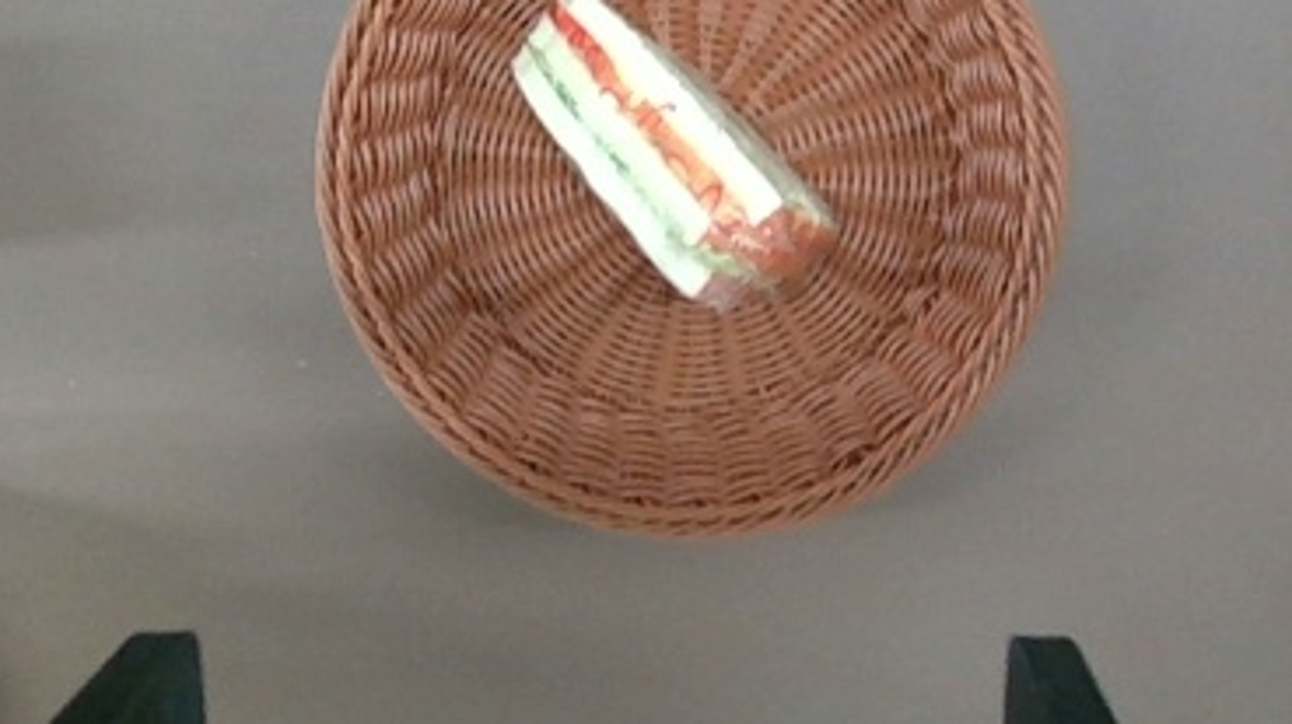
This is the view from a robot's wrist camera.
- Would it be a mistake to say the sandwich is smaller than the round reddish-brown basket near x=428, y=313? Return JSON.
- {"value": "no"}
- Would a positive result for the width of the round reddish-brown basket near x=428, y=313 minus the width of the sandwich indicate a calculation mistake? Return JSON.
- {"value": "no"}
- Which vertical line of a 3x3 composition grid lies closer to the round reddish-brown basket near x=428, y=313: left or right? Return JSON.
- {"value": "left"}
